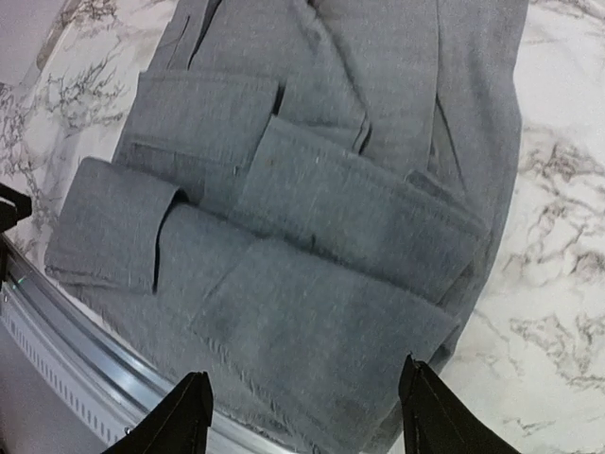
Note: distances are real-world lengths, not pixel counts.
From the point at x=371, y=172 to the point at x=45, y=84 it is 17.0 inches.
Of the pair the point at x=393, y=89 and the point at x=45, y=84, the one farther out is the point at x=45, y=84.
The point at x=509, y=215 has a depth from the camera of 5.6 inches.
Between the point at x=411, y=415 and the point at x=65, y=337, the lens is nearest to the point at x=411, y=415.
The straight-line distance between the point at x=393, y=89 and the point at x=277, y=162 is 2.8 inches.
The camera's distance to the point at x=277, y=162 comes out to 6.0 inches.
